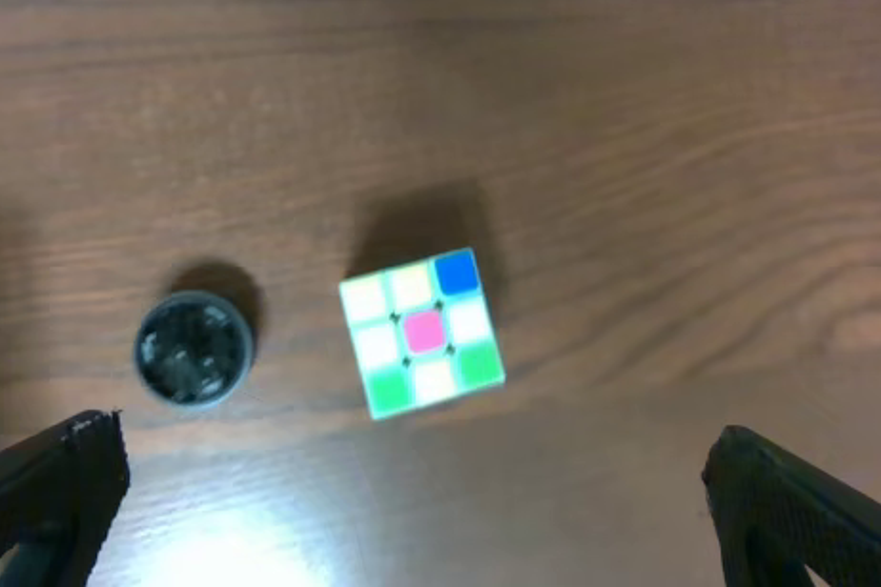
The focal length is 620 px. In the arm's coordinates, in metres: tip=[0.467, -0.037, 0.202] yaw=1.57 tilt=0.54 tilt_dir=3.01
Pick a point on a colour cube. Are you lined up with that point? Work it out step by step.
Colour cube: at (422, 334)
Going straight down, the gripper lands at: (381, 367)
Error right in the picture ≈ 0.016 m
Error up in the picture ≈ 0.013 m
Picture right, in the arm's axes = (cos(yaw), sin(yaw)) = (cos(1.57), sin(1.57)) = (0.001, 1.000)
Picture up, in the arm's axes = (-sin(yaw), cos(yaw)) = (-1.000, 0.001)
Move = error right × picture right + error up × picture up = 0.016 × (0.001, 1.000) + 0.013 × (-1.000, 0.001) = (-0.013, 0.016) m
New position = tip + move = (0.467, -0.037) + (-0.013, 0.016) = (0.454, -0.021) m
Length of the move = √((-0.013)² + 0.016²) = 0.021 m
Lined up (within 0.02 m)? 0.021 ≥ 0.02, so no
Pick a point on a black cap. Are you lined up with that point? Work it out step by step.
Black cap: at (197, 351)
Going straight down, the gripper lands at: (381, 367)
Error right in the picture ≈ -0.080 m
Error up in the picture ≈ 0.004 m
Picture right, in the arm's axes = (cos(yaw), sin(yaw)) = (cos(1.57), sin(1.57)) = (0.001, 1.000)
Picture up, in the arm's axes = (-sin(yaw), cos(yaw)) = (-1.000, 0.001)
Move = error right × picture right + error up × picture up = -0.080 × (0.001, 1.000) + 0.004 × (-1.000, 0.001) = (-0.004, -0.080) m
New position = tip + move = (0.467, -0.037) + (-0.004, -0.080) = (0.463, -0.117) m
Length of the move = √((-0.004)² + (-0.080)²) = 0.080 m
Lined up (within 0.02 m)? 0.080 ≥ 0.02, so no
